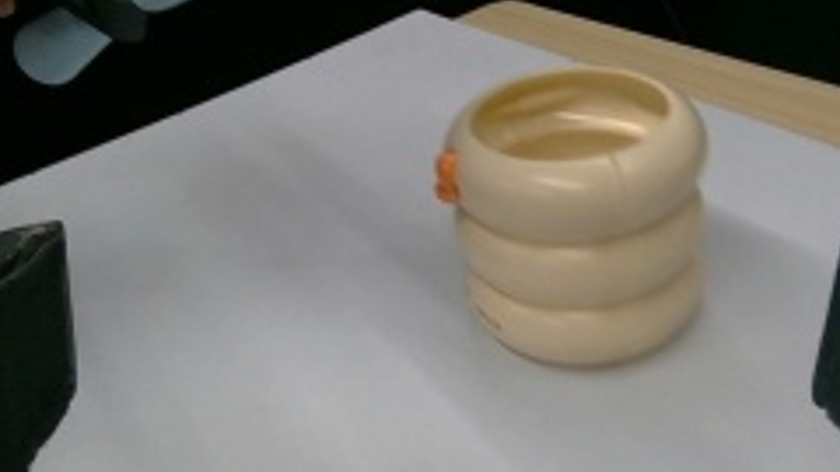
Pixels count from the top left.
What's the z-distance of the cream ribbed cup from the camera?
27.8 cm

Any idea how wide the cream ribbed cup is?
9.5 cm

